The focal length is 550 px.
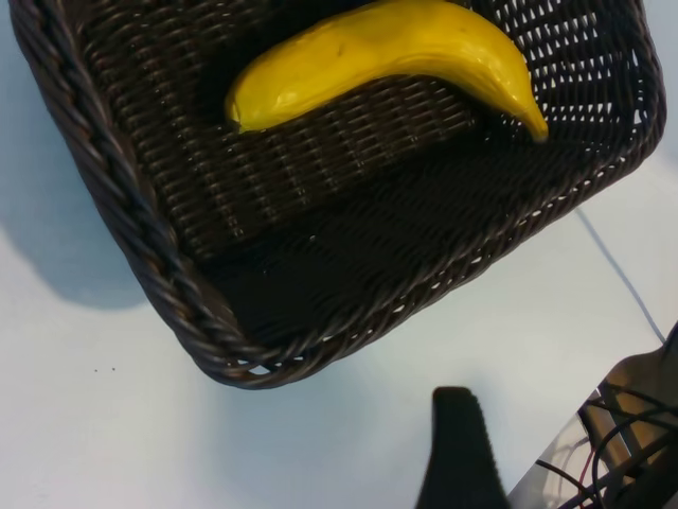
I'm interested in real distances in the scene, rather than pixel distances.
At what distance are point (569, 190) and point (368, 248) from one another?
0.11 meters

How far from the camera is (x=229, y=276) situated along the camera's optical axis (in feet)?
0.93

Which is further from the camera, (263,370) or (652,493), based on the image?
(652,493)

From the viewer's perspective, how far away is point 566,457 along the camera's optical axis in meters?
0.54

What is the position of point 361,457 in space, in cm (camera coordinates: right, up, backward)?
(1.0, -13.6, -34.5)

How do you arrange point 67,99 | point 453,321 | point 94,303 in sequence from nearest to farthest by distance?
point 67,99 < point 94,303 < point 453,321

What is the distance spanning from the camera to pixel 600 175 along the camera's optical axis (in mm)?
297

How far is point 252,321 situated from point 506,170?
171mm

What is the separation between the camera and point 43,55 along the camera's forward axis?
0.621ft

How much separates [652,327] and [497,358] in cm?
17.4

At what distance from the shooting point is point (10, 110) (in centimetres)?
24.5

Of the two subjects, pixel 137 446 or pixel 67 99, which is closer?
pixel 67 99

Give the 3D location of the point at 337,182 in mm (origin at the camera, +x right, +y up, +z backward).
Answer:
(-5, 34, -322)

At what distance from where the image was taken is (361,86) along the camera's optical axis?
33.2 centimetres

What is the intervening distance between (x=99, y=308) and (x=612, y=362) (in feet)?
1.27

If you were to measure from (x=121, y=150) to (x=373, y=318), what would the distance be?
12.0cm

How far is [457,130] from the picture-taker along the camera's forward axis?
35.7 cm

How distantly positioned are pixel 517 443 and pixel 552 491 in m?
0.20

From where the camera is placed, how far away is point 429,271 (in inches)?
9.80

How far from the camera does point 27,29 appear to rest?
190 millimetres

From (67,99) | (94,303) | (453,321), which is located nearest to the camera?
(67,99)

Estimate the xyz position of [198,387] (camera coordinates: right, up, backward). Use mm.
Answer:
(-78, -78, -292)

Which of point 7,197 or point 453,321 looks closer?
point 7,197
